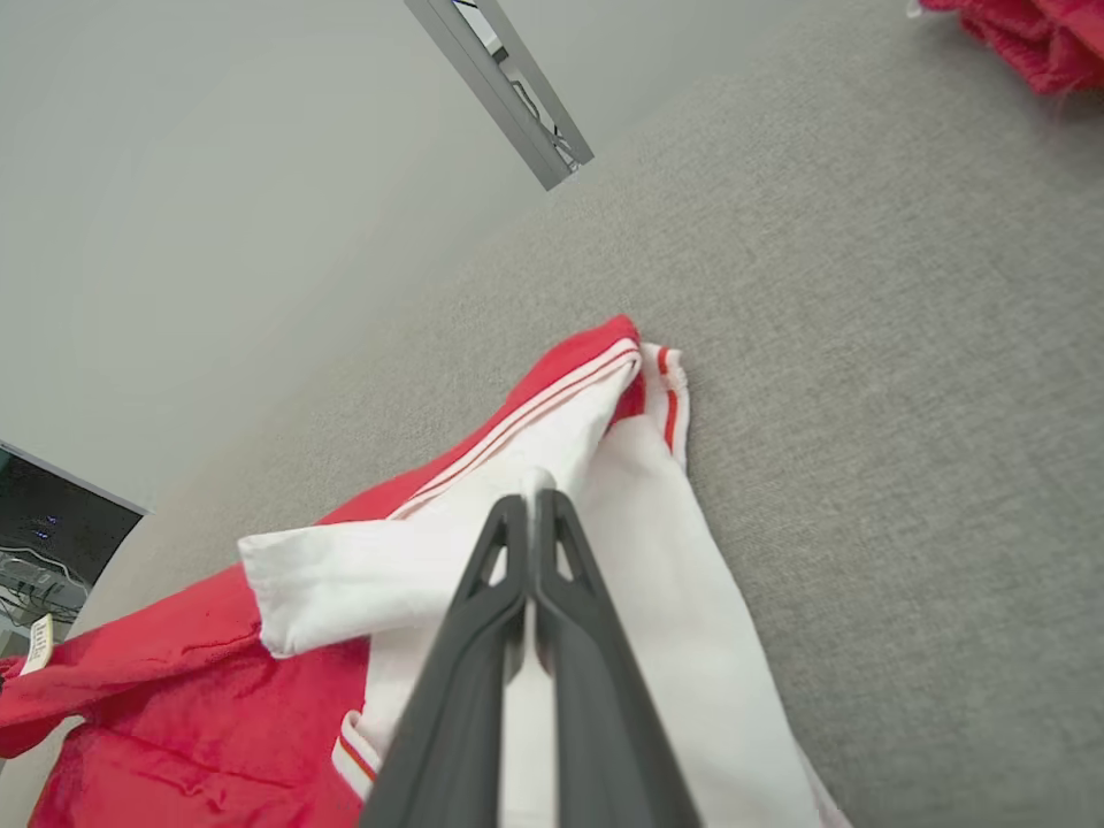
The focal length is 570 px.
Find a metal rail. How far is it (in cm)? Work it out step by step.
Position in the image: (501, 85)
Edge pixels: (476, 95), (531, 54)
Apparent size = √((531 - 476)² + (95 - 54)²) = 69 px
Physical size ≈ 6.9 cm
Depth = focal length · physical size / apparent size = 570 · 6.9 / 69 = 57.0 cm
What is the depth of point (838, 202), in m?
0.195
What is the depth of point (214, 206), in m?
0.678
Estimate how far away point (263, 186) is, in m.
0.662
